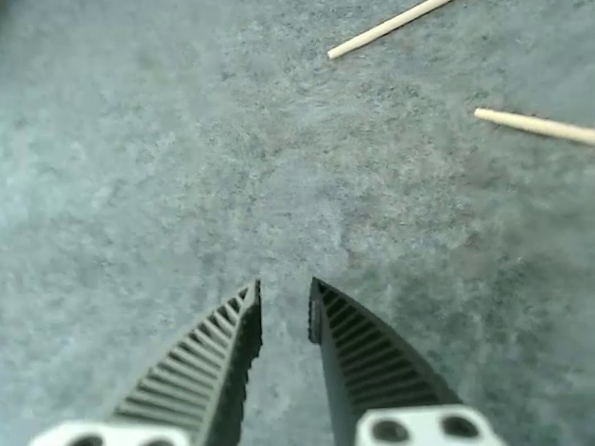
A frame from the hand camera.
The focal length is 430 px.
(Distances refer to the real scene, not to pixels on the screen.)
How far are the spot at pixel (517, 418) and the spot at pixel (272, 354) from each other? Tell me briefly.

My estimate is 9.1 cm.

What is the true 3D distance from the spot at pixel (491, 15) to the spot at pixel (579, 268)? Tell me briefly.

Estimated: 14.8 cm.

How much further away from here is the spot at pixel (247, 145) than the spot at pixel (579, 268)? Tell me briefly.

About 6.4 cm further away.

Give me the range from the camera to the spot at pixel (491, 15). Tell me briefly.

It's roughly 23.3 cm from the lens.

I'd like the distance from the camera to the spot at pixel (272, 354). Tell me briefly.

The camera is 17.6 cm from the spot at pixel (272, 354).

